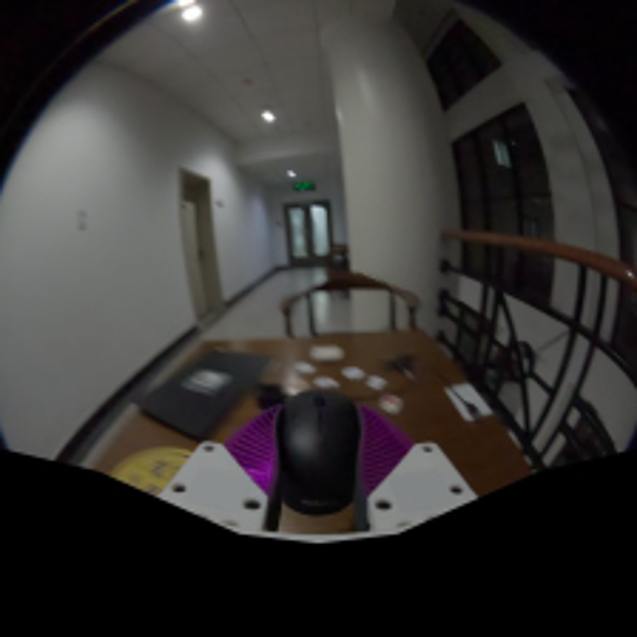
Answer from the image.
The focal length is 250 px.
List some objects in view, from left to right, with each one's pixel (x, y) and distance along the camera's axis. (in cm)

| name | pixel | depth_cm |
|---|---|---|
| yellow disc | [149, 470] | 25.8 |
| black laptop | [191, 402] | 43.1 |
| small white object | [211, 484] | 7.1 |
| small white object | [302, 368] | 57.2 |
| small white object | [325, 382] | 50.9 |
| small white object | [328, 351] | 61.1 |
| wooden chair | [339, 282] | 137.8 |
| small white object | [354, 373] | 53.2 |
| small white object | [376, 382] | 49.3 |
| small white object | [391, 405] | 41.9 |
| small white object | [425, 484] | 7.2 |
| small white object | [467, 391] | 41.5 |

